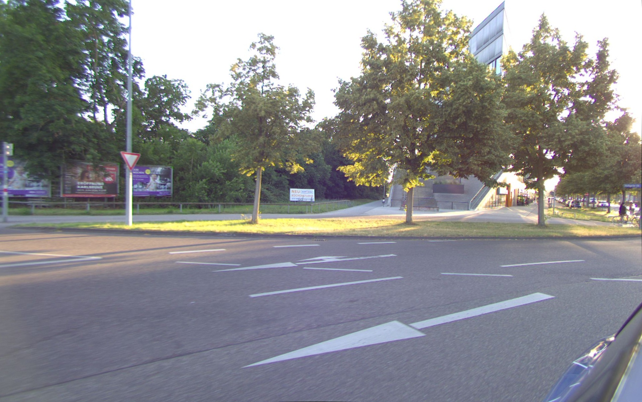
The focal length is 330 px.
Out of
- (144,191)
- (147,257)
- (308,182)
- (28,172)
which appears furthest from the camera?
(308,182)

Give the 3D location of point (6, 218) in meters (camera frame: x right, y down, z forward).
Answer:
(-14.26, 0.95, 15.28)

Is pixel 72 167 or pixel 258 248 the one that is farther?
pixel 72 167

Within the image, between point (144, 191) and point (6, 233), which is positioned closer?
point (6, 233)

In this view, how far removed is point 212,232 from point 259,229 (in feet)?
5.80

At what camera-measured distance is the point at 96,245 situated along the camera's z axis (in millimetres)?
9396

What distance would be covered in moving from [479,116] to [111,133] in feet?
82.0

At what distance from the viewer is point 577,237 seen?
14569 mm

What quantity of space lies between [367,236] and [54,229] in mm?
12127

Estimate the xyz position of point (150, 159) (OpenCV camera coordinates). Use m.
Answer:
(-13.85, -3.01, 27.64)

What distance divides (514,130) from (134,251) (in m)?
17.2

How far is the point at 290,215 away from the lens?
73.7ft

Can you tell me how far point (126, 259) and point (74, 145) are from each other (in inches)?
761

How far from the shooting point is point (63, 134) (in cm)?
2263

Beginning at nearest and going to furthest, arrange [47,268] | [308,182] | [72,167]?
[47,268] → [72,167] → [308,182]

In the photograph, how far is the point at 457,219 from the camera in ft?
73.7

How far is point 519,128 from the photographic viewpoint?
1866 centimetres

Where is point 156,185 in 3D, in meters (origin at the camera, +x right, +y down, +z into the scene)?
(-13.88, -0.95, 28.85)

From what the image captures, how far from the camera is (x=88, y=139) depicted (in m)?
24.6

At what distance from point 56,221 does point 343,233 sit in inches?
509

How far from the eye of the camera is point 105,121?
83.7 feet

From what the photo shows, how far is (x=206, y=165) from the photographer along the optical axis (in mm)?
31259
